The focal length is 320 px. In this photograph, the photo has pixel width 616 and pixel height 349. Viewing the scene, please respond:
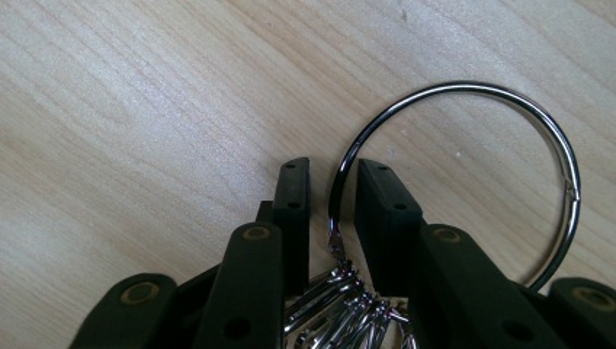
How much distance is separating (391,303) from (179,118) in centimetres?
9.6

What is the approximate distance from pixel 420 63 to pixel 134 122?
0.093 m

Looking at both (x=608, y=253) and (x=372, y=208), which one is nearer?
(x=372, y=208)

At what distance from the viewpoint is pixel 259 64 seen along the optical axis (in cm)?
9.7

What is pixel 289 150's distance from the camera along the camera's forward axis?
10.4 cm

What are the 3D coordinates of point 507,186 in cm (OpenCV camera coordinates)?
(6.9, 0.4, 10.7)

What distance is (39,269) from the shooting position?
0.385 feet

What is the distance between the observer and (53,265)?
117mm

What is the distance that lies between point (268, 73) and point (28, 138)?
0.083 m

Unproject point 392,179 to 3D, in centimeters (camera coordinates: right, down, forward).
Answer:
(2.3, 0.1, 8.2)

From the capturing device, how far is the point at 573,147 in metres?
0.103

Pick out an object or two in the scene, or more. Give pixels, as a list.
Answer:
- large metal key ring (465, 95)

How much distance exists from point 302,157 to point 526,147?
74 millimetres

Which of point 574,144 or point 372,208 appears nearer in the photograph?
point 372,208

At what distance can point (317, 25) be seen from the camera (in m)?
0.094

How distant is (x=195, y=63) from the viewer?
3.82 inches

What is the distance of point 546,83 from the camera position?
0.098 m
